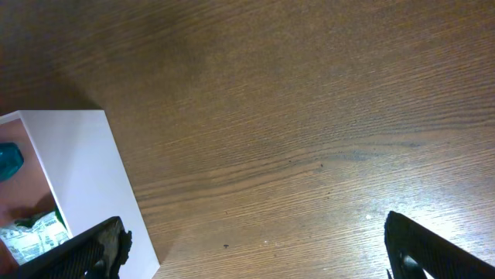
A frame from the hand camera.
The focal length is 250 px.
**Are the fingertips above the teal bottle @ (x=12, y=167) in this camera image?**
No.

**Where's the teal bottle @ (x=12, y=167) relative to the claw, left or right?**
Left.

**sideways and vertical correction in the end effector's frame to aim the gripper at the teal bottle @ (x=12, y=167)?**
26.3cm left; 7.4cm down.

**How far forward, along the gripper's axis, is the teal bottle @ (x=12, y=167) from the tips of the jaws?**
Approx. 16.8cm.

